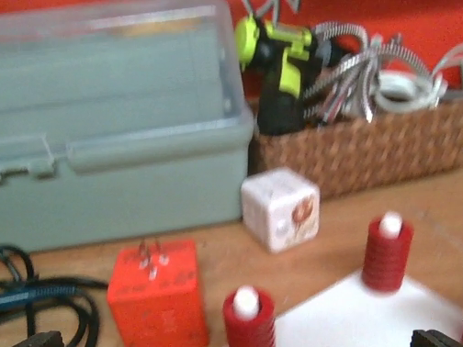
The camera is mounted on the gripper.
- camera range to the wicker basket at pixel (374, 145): 15in.
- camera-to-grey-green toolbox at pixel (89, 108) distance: 12in.
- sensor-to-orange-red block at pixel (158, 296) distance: 9in.
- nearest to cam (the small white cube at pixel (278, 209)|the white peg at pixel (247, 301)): The white peg.
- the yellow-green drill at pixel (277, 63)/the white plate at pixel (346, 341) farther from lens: The yellow-green drill.
